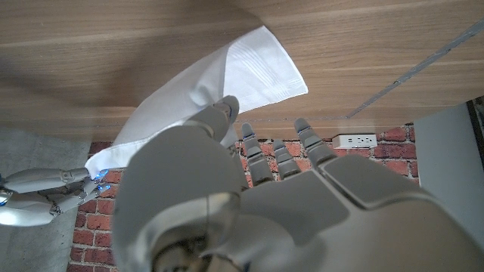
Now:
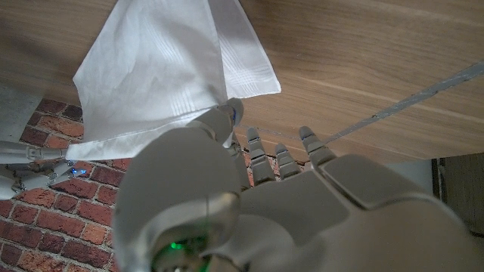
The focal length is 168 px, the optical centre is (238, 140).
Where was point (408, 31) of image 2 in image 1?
[413, 16]
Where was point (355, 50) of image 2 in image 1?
[370, 39]
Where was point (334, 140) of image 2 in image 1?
[360, 110]
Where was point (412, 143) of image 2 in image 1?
[438, 95]
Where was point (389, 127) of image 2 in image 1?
[412, 87]
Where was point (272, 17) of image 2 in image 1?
[300, 35]
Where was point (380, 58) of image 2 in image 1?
[393, 39]
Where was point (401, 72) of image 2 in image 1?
[414, 43]
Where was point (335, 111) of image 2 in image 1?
[358, 87]
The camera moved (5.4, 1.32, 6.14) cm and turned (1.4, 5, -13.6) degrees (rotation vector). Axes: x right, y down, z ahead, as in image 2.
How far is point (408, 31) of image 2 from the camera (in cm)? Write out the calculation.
Match in image 1: (413, 16)
Lens distortion: small, but non-square pixels can throw off triangulation
Estimated depth ~ 15.0 cm
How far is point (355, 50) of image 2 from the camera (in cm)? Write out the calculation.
Match in image 1: (370, 39)
Lens distortion: small, but non-square pixels can throw off triangulation
Estimated depth ~ 17.9 cm
